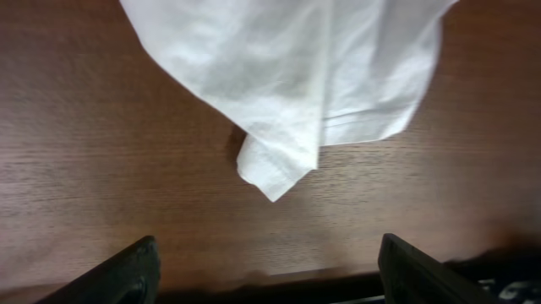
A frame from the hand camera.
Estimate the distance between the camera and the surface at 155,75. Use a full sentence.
Relative to the camera, the surface at 155,75 sits at a depth of 15.1 centimetres.
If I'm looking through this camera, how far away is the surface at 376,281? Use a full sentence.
The camera's distance to the surface at 376,281 comes out to 29.0 centimetres.
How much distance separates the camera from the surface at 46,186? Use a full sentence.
Along the camera's viewing axis, the surface at 46,186 is 16.5 centimetres out.
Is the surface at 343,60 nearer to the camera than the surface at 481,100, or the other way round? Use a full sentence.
Checking the surface at 481,100 against the surface at 343,60, the one with less depth is the surface at 343,60.
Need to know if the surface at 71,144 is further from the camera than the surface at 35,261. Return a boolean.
false
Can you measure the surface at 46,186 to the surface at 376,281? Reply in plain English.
Straight-line distance, the surface at 46,186 to the surface at 376,281: 30.2 centimetres.
